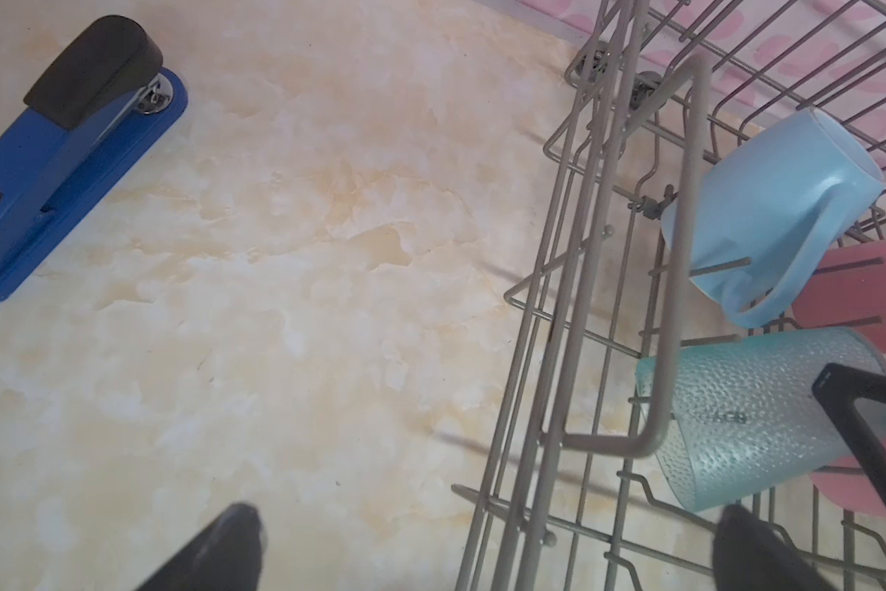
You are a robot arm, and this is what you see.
> If x were measured rightward from the left edge, which of the light-blue mug and the image centre would have the higher x, the object or the centre?
The object
> If the light-blue mug had been mistakenly moved to exactly where the blue stapler is, which way would it need to go back in the image, right or left?
Right
> If you read the photo like a line of Hebrew text, does the blue stapler come before or after the middle?
After
